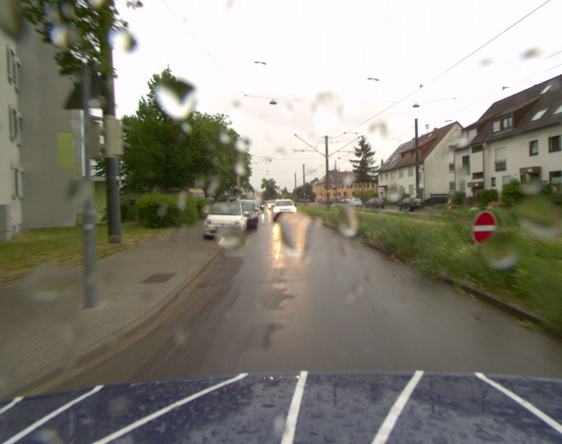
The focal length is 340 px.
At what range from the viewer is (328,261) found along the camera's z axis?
895 centimetres

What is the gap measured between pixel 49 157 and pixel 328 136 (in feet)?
68.3

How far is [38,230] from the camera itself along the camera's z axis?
1833 cm

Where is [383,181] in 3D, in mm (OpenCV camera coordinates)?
(20259, -7983, 64572)

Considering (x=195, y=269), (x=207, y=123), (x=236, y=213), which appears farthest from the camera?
(x=207, y=123)

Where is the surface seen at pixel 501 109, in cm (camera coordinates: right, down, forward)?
(2492, -1265, 3595)

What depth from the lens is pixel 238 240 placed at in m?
14.7

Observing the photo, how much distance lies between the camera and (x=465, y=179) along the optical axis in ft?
122

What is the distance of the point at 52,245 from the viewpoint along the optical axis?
41.4 feet

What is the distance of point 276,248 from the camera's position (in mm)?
11712

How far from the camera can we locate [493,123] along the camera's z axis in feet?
106

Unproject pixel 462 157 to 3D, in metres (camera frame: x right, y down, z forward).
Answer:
(21.07, -7.44, 37.41)

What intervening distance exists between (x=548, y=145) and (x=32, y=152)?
3488cm

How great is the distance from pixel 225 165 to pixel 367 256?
47772 millimetres

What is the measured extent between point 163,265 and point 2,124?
36.8 feet

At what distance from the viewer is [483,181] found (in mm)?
33143

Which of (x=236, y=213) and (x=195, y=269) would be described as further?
(x=236, y=213)

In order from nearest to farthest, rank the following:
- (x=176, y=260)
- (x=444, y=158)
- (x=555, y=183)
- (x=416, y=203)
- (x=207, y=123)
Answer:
(x=176, y=260) < (x=555, y=183) < (x=416, y=203) < (x=444, y=158) < (x=207, y=123)

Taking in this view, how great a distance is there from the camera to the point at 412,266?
7.32 m

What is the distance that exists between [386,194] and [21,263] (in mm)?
61376

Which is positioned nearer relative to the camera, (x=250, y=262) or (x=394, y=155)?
(x=250, y=262)

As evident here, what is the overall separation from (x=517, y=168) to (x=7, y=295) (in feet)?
115

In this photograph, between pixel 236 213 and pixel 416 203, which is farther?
pixel 416 203
